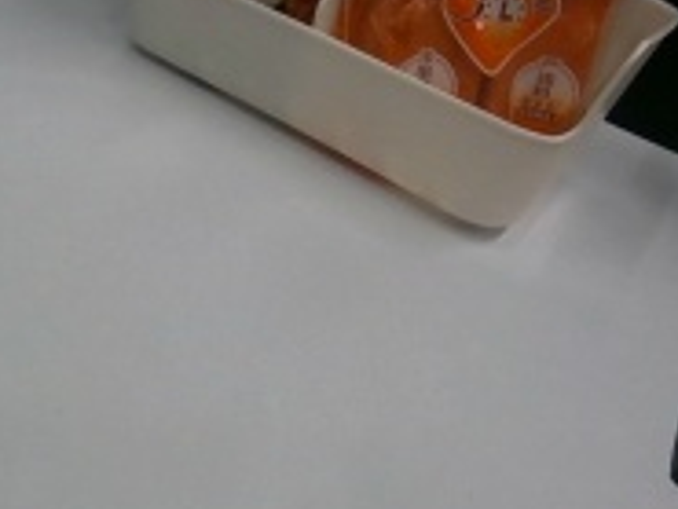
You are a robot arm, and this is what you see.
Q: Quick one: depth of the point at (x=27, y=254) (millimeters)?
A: 245mm.
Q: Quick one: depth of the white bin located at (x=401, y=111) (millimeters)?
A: 338mm.
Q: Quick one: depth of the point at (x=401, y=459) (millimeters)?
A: 231mm.
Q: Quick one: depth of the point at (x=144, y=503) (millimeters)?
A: 187mm.
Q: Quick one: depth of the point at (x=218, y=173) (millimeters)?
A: 326mm.
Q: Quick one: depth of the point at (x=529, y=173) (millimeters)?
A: 334mm.
